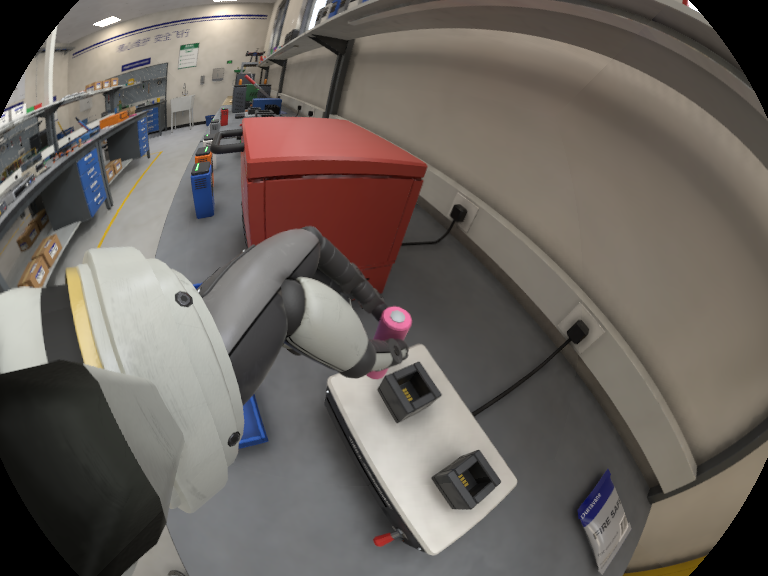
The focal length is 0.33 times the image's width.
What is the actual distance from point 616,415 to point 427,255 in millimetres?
565

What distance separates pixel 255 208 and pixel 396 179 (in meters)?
0.154

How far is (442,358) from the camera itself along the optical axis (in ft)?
1.183

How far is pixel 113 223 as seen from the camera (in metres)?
1.391

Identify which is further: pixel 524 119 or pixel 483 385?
pixel 524 119

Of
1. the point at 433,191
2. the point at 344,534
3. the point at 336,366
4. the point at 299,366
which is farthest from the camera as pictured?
the point at 433,191

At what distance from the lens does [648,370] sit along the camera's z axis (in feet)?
0.874

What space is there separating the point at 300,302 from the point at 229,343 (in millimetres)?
28

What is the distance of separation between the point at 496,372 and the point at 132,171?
4.719 meters

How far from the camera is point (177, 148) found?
2918mm

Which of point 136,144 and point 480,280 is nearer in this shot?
point 480,280

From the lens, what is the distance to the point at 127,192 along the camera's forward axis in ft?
5.799

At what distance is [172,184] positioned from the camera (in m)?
2.051

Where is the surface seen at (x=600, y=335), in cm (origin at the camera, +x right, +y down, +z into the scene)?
(37.6, 8.3, 32.1)

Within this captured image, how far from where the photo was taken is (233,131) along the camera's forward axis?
10.26 inches

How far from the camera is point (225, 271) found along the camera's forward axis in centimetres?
6.6

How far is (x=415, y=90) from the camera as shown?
62.7 cm

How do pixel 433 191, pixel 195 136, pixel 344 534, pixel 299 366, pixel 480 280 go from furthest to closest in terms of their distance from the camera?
pixel 195 136 → pixel 433 191 → pixel 480 280 → pixel 299 366 → pixel 344 534

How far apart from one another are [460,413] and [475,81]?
2.291 feet

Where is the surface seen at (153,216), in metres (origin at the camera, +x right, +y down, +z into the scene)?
(-2.165, -0.672, 1.607)

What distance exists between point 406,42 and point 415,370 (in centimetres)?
99.2

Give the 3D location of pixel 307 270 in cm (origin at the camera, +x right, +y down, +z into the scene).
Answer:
(-2.8, -0.7, 9.1)

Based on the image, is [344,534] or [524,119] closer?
[344,534]
